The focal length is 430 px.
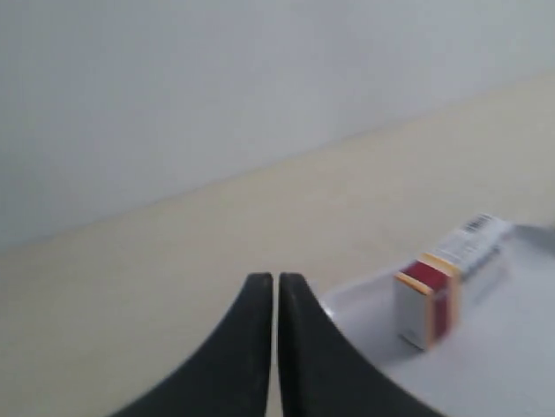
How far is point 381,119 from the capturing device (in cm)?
78.5

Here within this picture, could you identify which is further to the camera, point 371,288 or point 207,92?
point 207,92

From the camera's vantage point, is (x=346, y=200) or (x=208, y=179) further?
(x=208, y=179)

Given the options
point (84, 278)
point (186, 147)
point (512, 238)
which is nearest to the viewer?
point (512, 238)

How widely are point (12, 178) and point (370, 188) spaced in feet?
1.654

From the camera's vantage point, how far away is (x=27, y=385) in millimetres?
424

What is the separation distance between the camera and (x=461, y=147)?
65.2 cm

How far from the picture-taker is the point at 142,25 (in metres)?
0.578

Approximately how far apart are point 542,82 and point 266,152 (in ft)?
1.744

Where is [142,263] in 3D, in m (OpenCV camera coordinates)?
(-0.175, 0.071, 0.567)

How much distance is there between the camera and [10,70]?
55.1 centimetres

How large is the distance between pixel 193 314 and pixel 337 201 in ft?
0.817

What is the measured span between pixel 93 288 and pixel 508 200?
1.664ft

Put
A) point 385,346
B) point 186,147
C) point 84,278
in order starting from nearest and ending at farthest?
point 385,346, point 84,278, point 186,147

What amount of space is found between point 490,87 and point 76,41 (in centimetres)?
72.6

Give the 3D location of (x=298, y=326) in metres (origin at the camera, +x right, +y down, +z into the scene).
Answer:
(0.004, 0.023, 0.088)

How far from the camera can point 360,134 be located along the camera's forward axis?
78.0cm

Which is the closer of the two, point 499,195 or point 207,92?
point 499,195

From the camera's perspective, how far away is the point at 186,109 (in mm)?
654

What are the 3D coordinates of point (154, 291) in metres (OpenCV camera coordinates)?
(-0.142, 0.096, 0.509)

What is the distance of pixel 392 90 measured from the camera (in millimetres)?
765

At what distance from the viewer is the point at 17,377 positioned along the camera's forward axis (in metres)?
0.436

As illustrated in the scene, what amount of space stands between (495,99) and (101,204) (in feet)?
2.303
